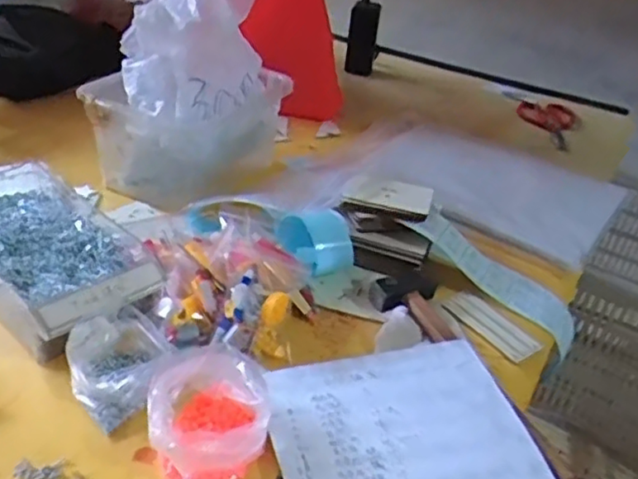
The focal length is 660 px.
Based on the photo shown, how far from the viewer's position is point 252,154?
876 millimetres

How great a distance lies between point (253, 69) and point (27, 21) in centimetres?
46.9

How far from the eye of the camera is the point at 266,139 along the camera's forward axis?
35.46 inches

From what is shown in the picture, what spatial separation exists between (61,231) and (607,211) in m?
0.676

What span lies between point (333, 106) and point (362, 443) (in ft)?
2.468

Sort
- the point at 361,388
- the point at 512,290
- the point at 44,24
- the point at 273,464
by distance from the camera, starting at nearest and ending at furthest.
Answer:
the point at 273,464
the point at 361,388
the point at 512,290
the point at 44,24

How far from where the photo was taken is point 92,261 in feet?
2.096

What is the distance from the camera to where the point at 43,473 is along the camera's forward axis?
47.6 centimetres

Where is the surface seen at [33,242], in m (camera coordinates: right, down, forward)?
(-0.279, 0.003, 0.648)

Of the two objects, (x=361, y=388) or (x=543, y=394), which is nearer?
(x=361, y=388)

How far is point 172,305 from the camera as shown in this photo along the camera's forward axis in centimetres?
60.7

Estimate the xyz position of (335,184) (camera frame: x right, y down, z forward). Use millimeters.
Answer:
(17, -60, 720)

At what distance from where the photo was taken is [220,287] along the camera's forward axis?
0.609 m

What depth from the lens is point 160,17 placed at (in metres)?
0.742

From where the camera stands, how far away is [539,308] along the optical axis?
0.723 m

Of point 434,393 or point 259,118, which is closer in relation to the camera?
point 434,393

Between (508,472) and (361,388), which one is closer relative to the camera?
(508,472)

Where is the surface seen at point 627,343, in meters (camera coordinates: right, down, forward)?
(0.471, 0.159, 1.010)

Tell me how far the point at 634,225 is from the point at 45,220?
112.6 cm

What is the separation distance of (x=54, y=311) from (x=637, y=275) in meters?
1.232

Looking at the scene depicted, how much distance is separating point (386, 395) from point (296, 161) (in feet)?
1.494

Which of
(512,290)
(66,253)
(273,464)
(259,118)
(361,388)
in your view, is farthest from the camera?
(259,118)

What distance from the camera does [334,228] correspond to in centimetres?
70.0
